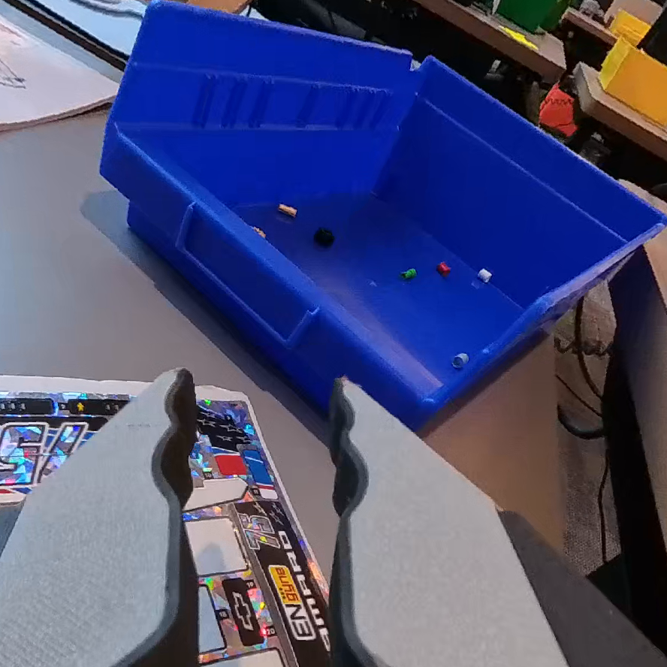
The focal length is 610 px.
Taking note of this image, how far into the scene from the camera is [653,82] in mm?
1742

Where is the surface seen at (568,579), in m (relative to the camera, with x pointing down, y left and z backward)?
(0.034, -0.031, -0.082)

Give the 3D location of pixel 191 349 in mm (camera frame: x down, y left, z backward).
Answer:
(9, 67, -278)

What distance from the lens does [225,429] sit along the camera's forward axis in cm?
24.7

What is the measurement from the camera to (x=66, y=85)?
1.384 feet

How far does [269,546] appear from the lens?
0.209 meters

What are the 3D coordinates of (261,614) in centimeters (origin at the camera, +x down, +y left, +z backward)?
(9.3, 2.4, -18.5)

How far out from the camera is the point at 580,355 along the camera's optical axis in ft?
1.616

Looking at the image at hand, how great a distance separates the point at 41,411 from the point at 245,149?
8.76 inches

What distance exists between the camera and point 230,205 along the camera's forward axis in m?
0.395

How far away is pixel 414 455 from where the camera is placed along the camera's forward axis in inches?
4.22

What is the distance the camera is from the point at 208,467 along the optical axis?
22.5 cm

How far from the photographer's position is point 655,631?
243mm
